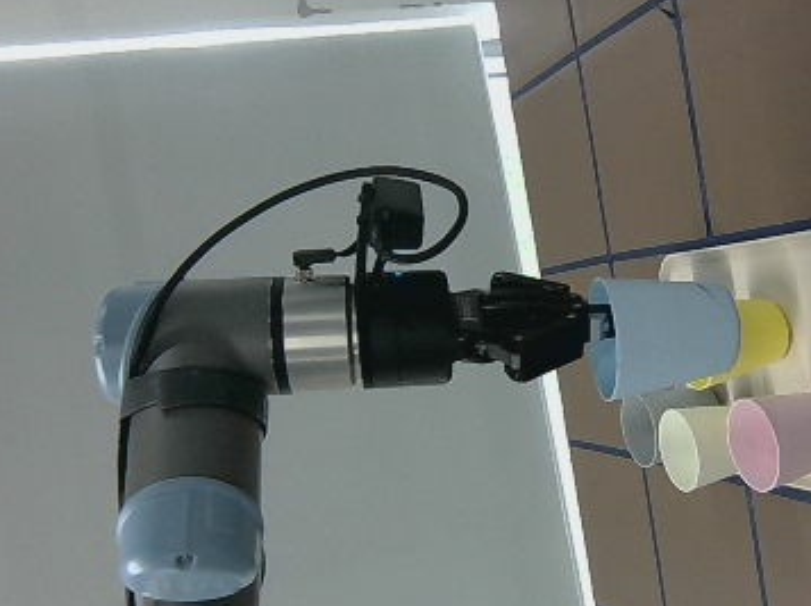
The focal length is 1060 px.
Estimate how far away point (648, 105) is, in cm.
107.0
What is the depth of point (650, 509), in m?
1.253
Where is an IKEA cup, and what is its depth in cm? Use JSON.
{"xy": [791, 436], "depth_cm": 81.5}
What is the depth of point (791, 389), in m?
0.922
